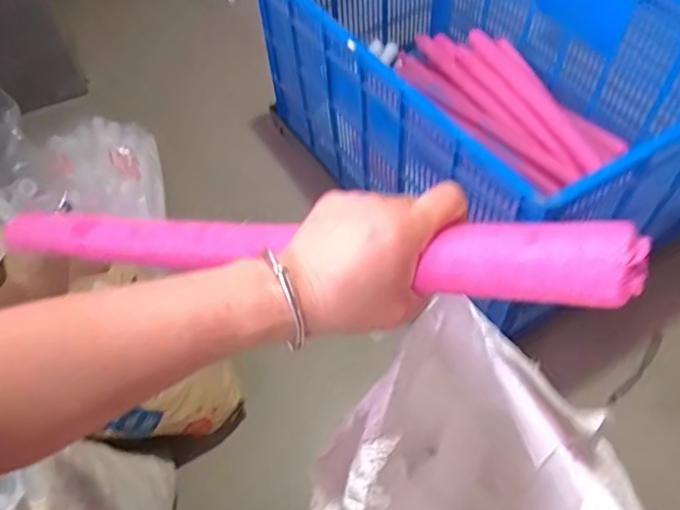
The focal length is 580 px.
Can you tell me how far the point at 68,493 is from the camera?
85.3 centimetres

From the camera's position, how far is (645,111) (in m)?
1.312

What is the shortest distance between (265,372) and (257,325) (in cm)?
107.3

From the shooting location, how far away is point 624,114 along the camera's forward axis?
1.358 metres

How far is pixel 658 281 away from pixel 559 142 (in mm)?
403

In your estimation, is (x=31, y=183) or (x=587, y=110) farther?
(x=587, y=110)

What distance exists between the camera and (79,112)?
1680 millimetres

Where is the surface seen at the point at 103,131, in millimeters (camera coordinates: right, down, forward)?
(-590, -308, 1424)

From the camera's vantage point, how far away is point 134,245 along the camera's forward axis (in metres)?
0.483

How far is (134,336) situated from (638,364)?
1.273 metres

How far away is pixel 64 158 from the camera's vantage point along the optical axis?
1.288 metres

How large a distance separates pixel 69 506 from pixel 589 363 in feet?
3.747

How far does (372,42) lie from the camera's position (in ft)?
5.233

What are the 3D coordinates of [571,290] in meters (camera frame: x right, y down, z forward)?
(0.120, 0.019, 0.303)

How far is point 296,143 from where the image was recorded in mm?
1638

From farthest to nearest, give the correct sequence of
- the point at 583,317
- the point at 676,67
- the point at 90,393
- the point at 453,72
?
the point at 453,72 → the point at 583,317 → the point at 676,67 → the point at 90,393

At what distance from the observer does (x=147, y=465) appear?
107.4 centimetres

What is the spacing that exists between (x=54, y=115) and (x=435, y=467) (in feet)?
5.001

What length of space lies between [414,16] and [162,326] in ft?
4.913

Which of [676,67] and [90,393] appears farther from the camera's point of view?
[676,67]

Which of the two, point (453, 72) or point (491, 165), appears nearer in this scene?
point (491, 165)

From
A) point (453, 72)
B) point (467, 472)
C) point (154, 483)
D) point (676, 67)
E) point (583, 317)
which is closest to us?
point (467, 472)

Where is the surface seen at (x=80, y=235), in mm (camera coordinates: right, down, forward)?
(-242, -18, 531)
